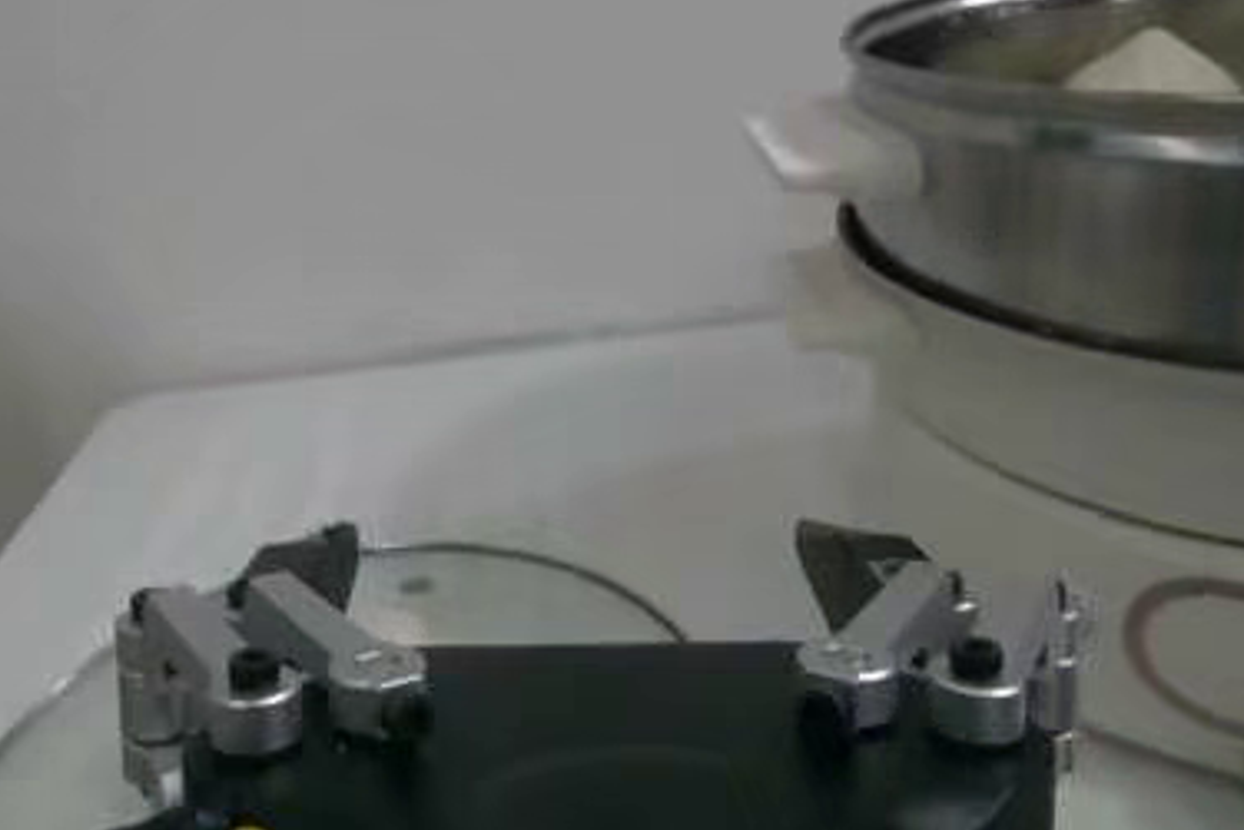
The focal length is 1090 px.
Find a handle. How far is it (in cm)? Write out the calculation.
Pixel: (834, 151)
Edges: (758, 149), (917, 149)
Apparent size = 917 - 758 = 159 px
Real size ≈ 5.3 cm
Distance = focal length × real size / apparent size = 1090 × 5.3 / 159 = 36.3 cm
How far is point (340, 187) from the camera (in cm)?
67.8
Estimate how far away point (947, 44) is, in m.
0.46
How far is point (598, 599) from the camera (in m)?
0.46
